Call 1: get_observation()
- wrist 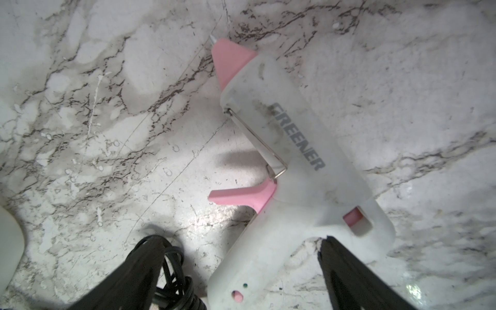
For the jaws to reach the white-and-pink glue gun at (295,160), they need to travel 30 millimeters right, 39 millimeters up and 24 millimeters forward.
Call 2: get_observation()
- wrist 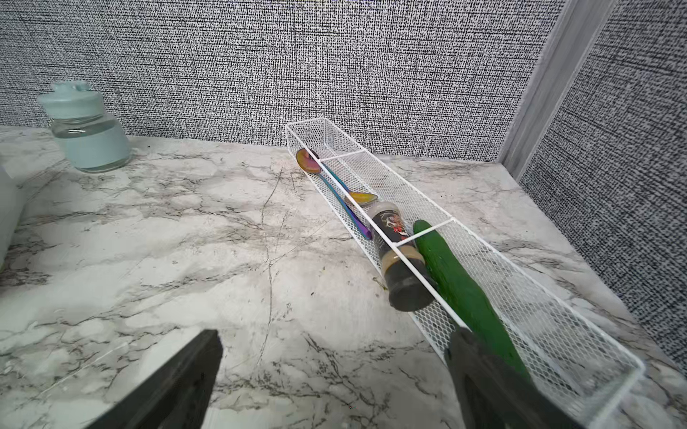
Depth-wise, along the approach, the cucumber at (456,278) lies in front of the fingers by 98 millimeters.
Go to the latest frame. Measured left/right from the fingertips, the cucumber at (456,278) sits 104 millimeters right.
